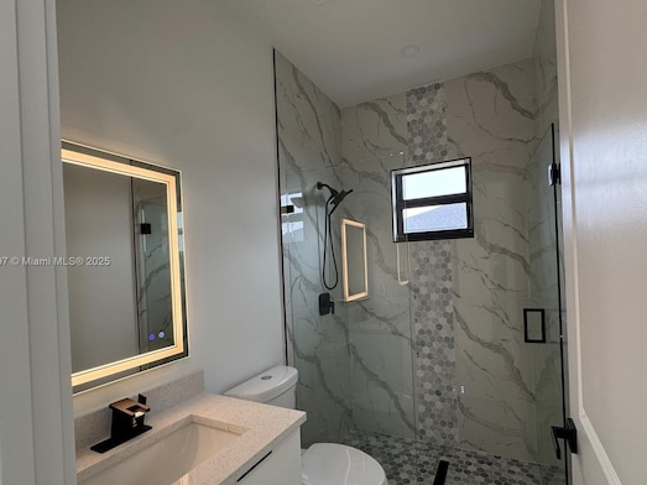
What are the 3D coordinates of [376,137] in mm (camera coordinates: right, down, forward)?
(458, -863, 2714)

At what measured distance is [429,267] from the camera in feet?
7.98

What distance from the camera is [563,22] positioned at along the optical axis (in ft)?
2.76

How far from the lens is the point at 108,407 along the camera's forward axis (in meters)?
1.15

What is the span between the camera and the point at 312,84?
249 centimetres

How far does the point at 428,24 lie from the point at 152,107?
5.12 feet

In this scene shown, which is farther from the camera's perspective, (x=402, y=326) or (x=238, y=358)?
(x=402, y=326)

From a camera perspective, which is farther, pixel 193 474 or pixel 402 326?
pixel 402 326

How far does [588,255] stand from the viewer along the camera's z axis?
0.69 metres

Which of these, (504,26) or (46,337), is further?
(504,26)

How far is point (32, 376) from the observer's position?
15.0 inches

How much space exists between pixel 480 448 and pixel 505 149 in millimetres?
2192

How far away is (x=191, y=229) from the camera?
152 centimetres

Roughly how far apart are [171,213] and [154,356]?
0.60 metres

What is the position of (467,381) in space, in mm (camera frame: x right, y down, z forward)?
(1083, 1049, 2264)

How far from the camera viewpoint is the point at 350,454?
161cm

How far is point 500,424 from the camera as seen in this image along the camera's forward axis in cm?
215

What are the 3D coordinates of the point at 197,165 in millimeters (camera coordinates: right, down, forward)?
(-585, -357, 1590)

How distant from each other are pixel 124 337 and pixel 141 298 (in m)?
0.16

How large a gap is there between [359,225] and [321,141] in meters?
0.73

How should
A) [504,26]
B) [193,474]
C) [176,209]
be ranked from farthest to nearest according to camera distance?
[504,26]
[176,209]
[193,474]

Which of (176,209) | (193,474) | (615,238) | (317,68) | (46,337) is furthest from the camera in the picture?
(317,68)

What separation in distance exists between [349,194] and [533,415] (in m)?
2.06
